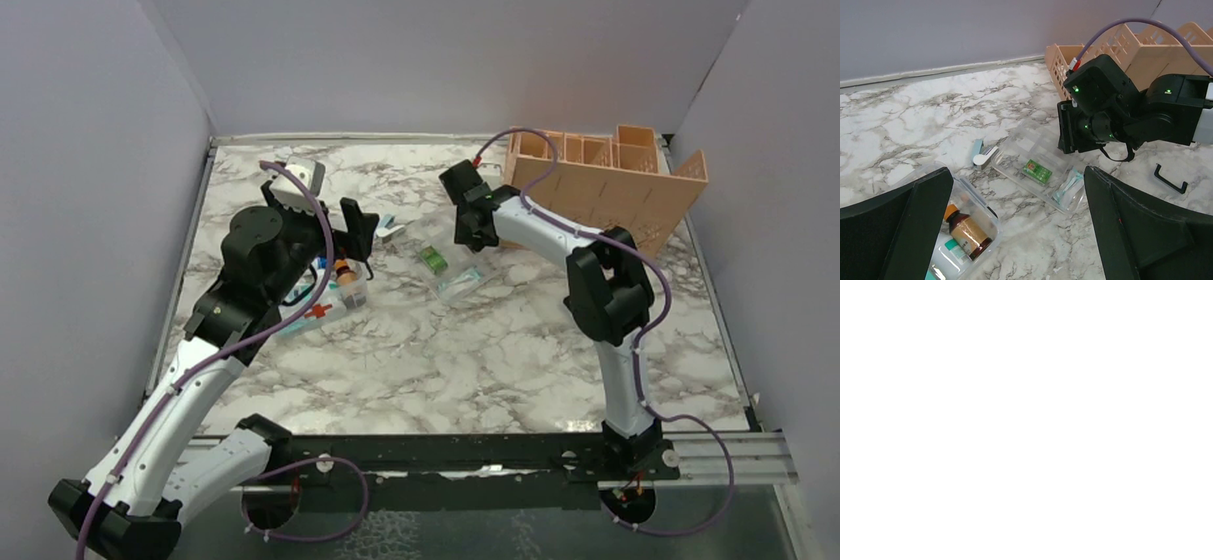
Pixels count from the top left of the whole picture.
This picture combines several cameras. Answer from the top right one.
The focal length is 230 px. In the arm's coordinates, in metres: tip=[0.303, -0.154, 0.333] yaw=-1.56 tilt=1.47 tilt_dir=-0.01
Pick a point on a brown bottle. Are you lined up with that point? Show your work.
Brown bottle: at (965, 230)
Where the gripper would land if lowered straight down: (997, 241)
Error right in the picture ~ -0.051 m
Error up in the picture ~ 0.024 m
Picture right, in the arm's axes = (cos(yaw), sin(yaw)) = (cos(-1.56), sin(-1.56)) = (0.011, -1.000)
Picture up, in the arm's axes = (-sin(yaw), cos(yaw)) = (1.000, 0.011)
Move = error right * picture right + error up * picture up = -0.051 * (0.011, -1.000) + 0.024 * (1.000, 0.011) = (0.023, 0.051) m
Goal = tip + move = (0.303, -0.154) + (0.023, 0.051) = (0.326, -0.103) m
Distance to move = sqrt(0.023**2 + 0.051**2) = 0.056 m
Lined up (within 0.02 m)? 0.056 >= 0.02, so no
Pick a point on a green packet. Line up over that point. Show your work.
Green packet: at (1036, 171)
Where the gripper would land if lowered straight down: (997, 241)
Error right in the picture ~ 0.077 m
Error up in the picture ~ 0.152 m
Picture right, in the arm's axes = (cos(yaw), sin(yaw)) = (cos(-1.56), sin(-1.56)) = (0.011, -1.000)
Picture up, in the arm's axes = (-sin(yaw), cos(yaw)) = (1.000, 0.011)
Move = error right * picture right + error up * picture up = 0.077 * (0.011, -1.000) + 0.152 * (1.000, 0.011) = (0.153, -0.075) m
Goal = tip + move = (0.303, -0.154) + (0.153, -0.075) = (0.456, -0.229) m
Distance to move = sqrt(0.153**2 + (-0.075)**2) = 0.170 m
Lined up already (within 0.02 m)? 0.170 >= 0.02, so no
